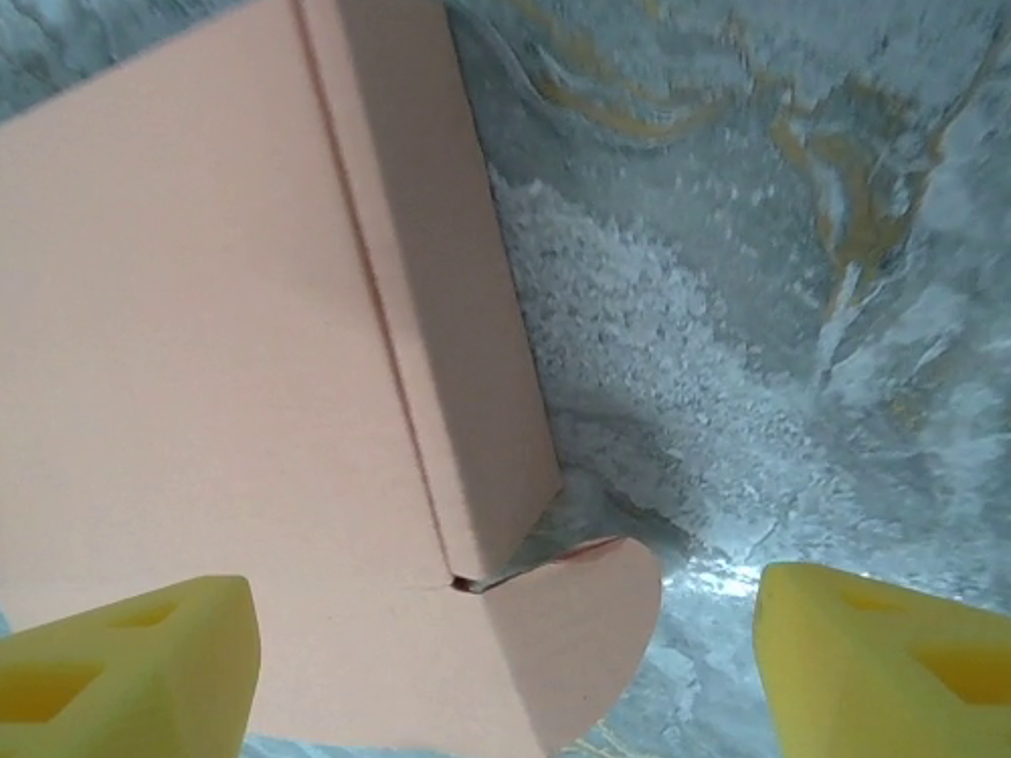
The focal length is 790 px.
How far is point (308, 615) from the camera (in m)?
0.15
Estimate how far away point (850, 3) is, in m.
0.12
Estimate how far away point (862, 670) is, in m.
0.07
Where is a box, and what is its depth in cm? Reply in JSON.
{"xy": [203, 314], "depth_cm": 14.2}
